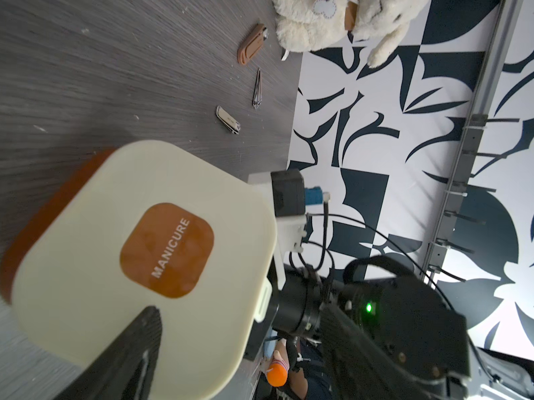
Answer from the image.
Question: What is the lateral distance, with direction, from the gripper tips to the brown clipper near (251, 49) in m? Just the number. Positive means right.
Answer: +0.021

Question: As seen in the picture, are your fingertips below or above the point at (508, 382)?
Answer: above

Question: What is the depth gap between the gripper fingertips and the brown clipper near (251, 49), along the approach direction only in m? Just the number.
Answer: 0.291

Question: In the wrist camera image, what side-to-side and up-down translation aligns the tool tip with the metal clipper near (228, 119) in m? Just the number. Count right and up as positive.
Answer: [-0.010, +0.038]

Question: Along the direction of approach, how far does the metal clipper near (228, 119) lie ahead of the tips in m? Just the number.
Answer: 0.230

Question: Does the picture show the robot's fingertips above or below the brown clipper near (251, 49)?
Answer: below

